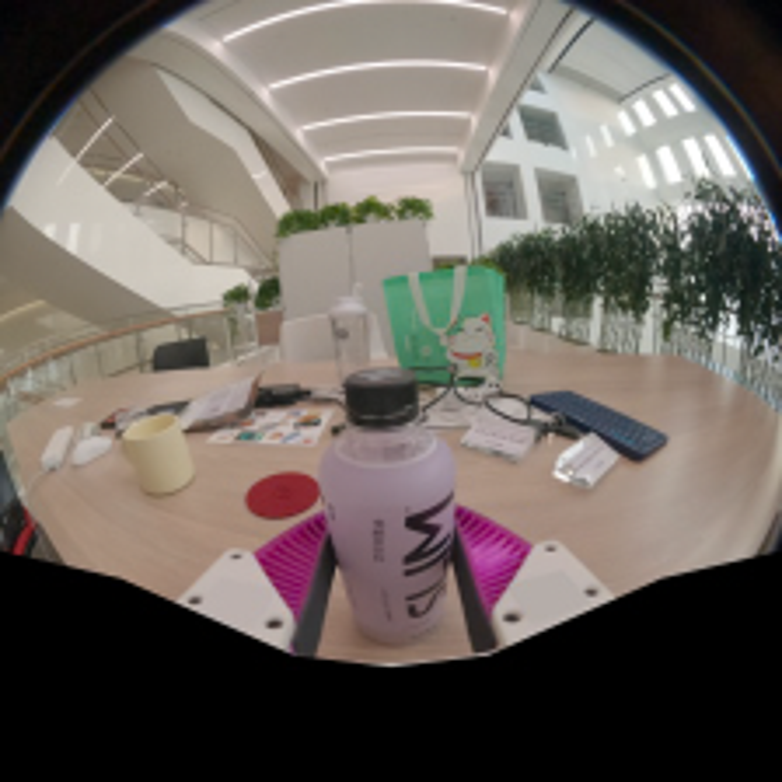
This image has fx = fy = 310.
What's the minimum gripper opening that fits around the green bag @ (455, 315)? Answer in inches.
approximately 10.1 in
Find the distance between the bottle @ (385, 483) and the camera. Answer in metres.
approximately 0.094 m
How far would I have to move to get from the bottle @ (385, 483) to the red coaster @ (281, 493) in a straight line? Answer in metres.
approximately 0.274 m
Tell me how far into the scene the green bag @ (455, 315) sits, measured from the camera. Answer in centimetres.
approximately 63.7 cm
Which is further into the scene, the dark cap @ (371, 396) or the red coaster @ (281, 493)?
the red coaster
